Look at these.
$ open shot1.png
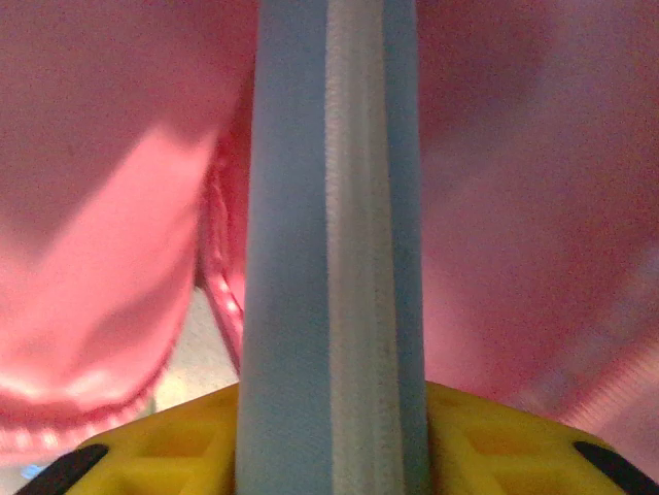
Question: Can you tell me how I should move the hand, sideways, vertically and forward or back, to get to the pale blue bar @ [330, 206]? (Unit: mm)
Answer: 1 mm to the left / 51 mm up / 10 mm back

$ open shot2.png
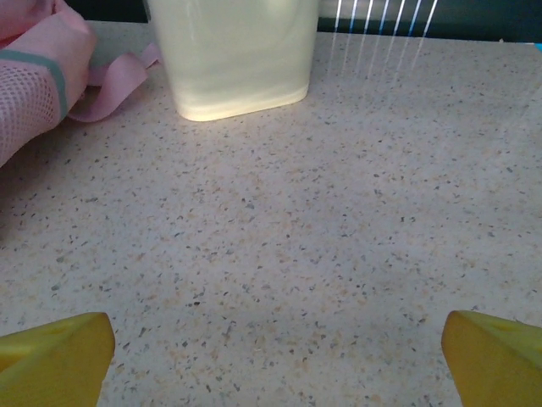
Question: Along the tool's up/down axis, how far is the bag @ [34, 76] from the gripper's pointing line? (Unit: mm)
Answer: 55 mm up

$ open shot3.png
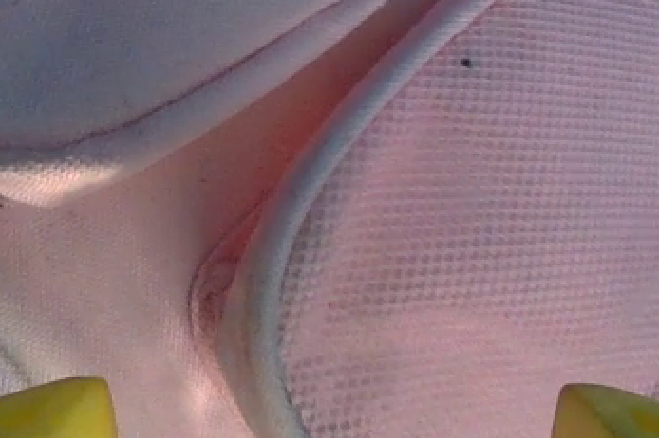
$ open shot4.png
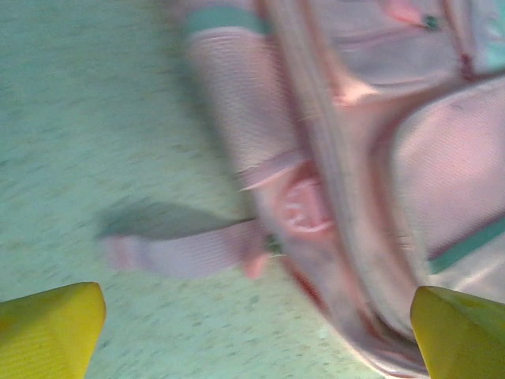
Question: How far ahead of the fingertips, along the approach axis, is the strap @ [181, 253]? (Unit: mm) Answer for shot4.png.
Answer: 87 mm

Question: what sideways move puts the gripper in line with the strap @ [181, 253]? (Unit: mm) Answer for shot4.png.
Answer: 48 mm to the left

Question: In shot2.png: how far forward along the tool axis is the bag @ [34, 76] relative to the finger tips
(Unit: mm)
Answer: 139 mm

